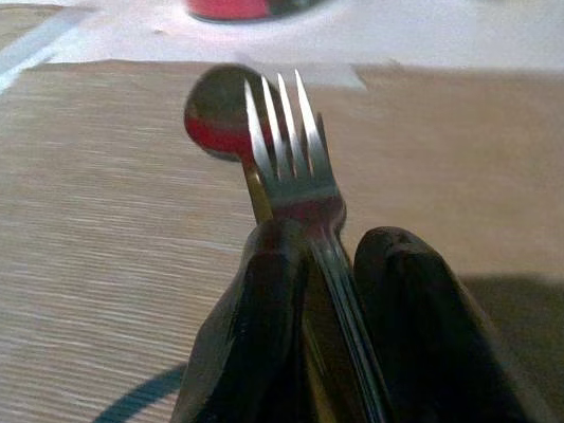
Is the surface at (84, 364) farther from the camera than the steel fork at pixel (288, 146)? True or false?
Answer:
false
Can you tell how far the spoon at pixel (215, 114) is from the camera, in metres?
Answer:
0.181 metres.
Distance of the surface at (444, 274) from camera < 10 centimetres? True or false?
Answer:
true
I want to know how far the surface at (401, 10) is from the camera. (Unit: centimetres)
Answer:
Close to 25.8 centimetres.
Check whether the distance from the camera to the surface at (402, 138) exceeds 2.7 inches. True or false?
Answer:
true
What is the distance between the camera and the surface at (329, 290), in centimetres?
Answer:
Somewhere near 11.1 centimetres.
